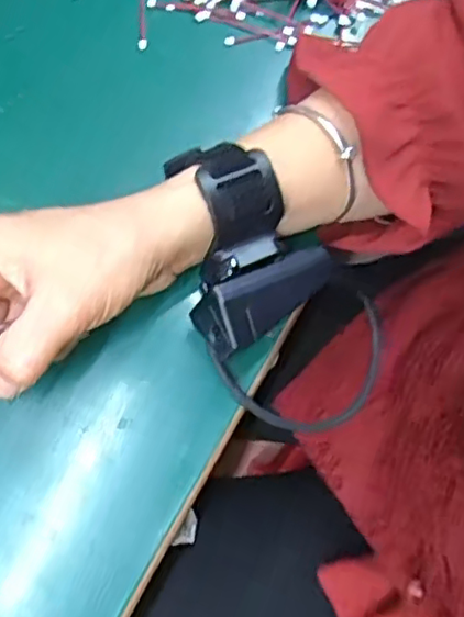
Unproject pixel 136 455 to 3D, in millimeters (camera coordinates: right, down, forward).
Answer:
(-48, 71, 347)

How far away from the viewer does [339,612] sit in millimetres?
499

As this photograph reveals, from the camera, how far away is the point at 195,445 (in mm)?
352

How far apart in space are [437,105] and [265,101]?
10.4 cm

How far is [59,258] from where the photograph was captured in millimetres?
273

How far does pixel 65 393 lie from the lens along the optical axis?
13.60 inches

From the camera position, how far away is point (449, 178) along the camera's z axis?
0.336 m

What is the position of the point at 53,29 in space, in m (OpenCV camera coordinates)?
(-0.106, -0.167, 0.380)

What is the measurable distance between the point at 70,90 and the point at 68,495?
0.713 ft

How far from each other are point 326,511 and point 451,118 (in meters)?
0.295

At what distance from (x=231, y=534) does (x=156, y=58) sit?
0.332 meters

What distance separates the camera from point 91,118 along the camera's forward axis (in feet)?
1.228

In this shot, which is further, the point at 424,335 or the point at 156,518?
the point at 424,335

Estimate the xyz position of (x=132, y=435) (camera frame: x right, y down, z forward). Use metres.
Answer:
(-0.050, 0.062, 0.348)

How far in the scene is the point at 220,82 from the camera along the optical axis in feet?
1.268

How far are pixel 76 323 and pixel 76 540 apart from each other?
121 mm

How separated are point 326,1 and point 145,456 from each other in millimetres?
277

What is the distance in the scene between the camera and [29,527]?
0.336m

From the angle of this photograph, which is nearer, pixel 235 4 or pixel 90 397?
pixel 90 397

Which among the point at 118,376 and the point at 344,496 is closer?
the point at 118,376

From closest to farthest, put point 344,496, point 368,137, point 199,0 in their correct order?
1. point 368,137
2. point 199,0
3. point 344,496

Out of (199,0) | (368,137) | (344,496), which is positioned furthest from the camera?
(344,496)

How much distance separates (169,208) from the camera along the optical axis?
293 millimetres
